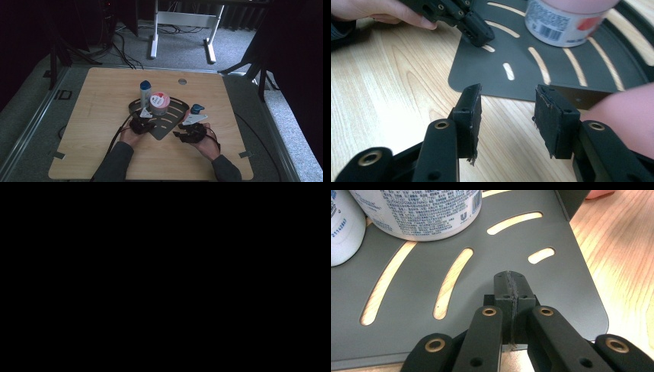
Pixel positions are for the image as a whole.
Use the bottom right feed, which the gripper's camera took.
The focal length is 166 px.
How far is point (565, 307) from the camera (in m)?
0.11
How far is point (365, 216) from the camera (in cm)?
12.8
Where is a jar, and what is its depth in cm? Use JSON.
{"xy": [418, 208], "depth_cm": 9.5}
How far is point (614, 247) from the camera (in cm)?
14.4
